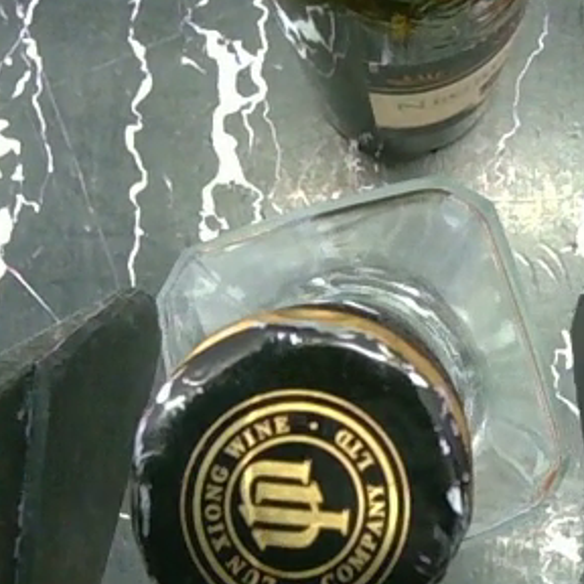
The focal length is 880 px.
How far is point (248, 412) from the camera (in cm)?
11.8
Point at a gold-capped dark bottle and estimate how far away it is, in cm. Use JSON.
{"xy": [301, 485], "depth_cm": 11.8}
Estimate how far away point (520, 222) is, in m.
0.353
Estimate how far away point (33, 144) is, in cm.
35.6
